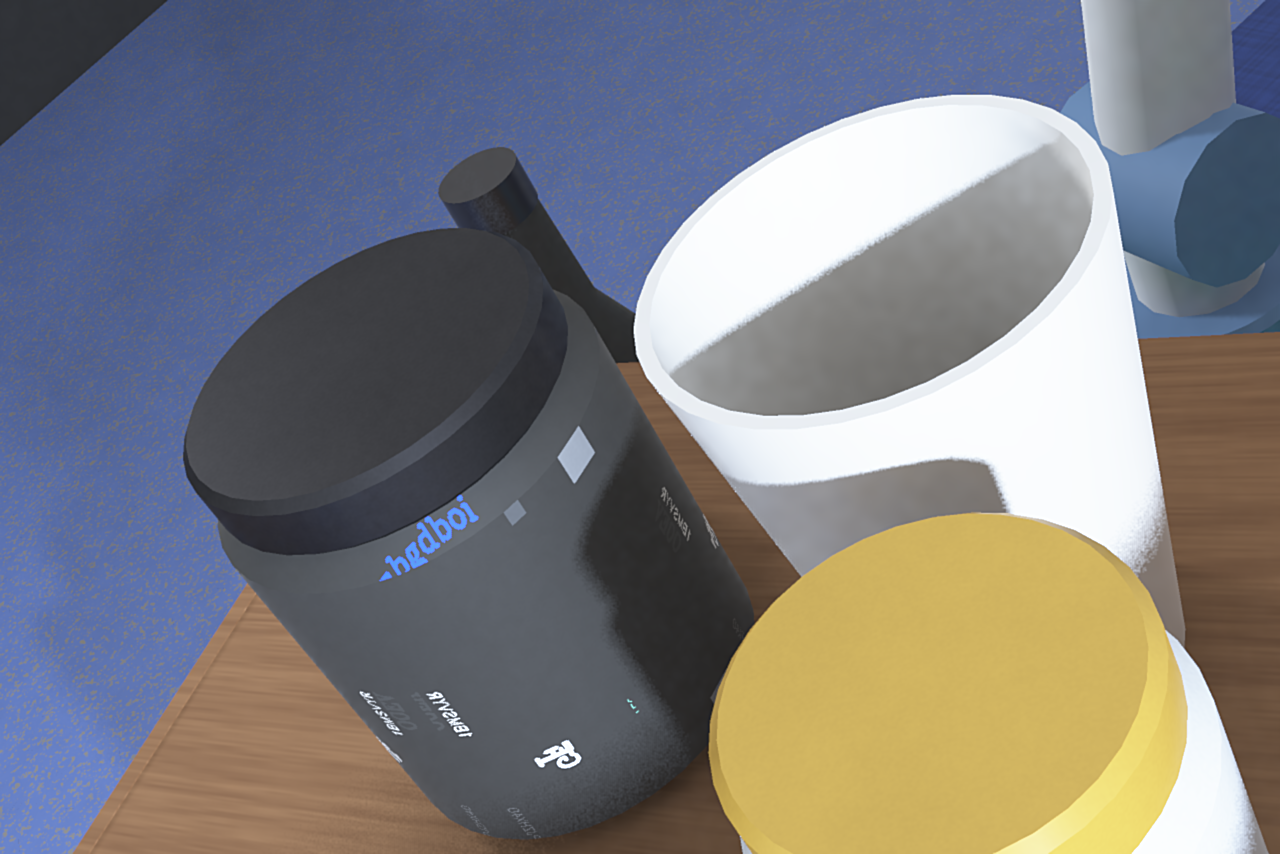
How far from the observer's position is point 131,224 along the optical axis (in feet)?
11.10

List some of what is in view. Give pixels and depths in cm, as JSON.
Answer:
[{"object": "cup", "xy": [900, 302], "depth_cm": 35.0}]

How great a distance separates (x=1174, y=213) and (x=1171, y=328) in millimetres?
81

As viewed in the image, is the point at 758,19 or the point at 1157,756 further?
the point at 758,19

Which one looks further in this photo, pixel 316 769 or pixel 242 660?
pixel 242 660

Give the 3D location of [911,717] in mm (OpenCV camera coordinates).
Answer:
(35, 38, 230)

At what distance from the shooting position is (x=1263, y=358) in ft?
1.30

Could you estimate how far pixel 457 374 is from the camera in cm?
32.7

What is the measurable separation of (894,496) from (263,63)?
3.58m

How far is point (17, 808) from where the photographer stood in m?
2.25

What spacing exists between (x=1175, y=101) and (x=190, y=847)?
511 mm

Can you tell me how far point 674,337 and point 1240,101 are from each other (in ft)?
2.41

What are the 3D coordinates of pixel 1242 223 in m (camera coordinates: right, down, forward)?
(0.258, -0.087, 0.763)

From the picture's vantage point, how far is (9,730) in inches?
93.52

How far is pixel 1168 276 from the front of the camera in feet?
2.60

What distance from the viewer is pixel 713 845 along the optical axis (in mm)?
364

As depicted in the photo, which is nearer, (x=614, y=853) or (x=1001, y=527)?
(x=1001, y=527)

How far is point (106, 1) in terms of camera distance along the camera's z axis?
4108 millimetres
